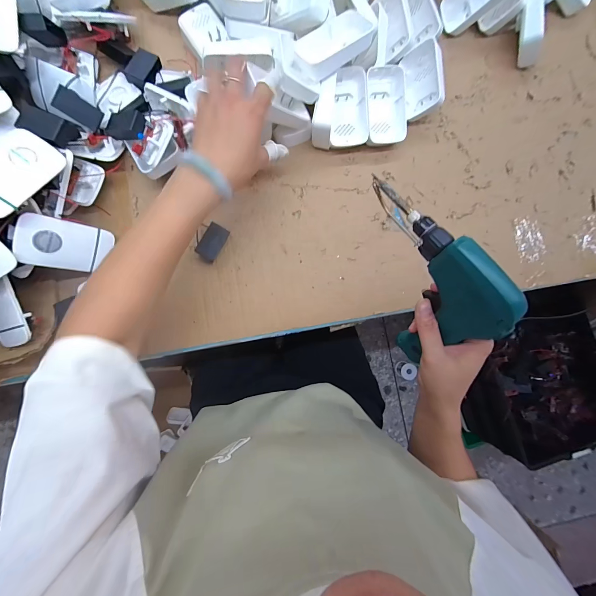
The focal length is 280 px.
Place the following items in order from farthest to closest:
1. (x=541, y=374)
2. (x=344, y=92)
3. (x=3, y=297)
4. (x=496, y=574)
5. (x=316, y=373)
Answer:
(x=541, y=374) → (x=316, y=373) → (x=344, y=92) → (x=3, y=297) → (x=496, y=574)

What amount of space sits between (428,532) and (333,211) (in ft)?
1.226

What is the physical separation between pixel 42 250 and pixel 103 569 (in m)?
0.323

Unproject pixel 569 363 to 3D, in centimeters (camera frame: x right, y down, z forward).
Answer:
(76.7, 18.4, 78.7)

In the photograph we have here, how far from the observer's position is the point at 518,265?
420 mm

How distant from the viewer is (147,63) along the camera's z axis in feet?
1.295

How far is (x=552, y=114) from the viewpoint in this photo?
1.449 ft

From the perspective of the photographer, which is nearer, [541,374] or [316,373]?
[316,373]

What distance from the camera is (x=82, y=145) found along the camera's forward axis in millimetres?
358

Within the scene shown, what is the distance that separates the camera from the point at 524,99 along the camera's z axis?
1.455ft

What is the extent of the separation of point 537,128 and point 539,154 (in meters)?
0.042

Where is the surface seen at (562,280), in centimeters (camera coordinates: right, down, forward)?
(40.1, -2.7, 42.3)

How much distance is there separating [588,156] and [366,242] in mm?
377

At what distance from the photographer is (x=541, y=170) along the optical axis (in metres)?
0.434

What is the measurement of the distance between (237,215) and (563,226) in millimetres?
495

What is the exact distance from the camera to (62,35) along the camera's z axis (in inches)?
14.59

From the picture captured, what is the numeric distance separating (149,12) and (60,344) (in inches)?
19.78

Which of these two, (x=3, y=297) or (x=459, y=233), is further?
(x=459, y=233)

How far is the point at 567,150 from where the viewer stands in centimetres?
43.8

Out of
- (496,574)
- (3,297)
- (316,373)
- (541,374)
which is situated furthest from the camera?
(541,374)

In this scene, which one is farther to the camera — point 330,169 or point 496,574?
point 330,169

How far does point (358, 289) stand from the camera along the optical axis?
1.341 feet

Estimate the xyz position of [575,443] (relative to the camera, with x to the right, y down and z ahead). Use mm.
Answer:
(847, 443, 851)
